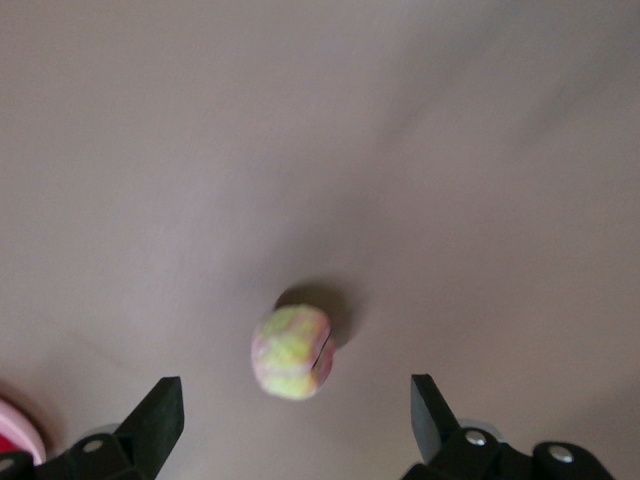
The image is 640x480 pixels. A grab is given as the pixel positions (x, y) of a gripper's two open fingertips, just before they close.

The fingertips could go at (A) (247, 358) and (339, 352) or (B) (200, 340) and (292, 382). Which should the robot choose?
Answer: A

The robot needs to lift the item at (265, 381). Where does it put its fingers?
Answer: [[242, 335], [344, 362]]

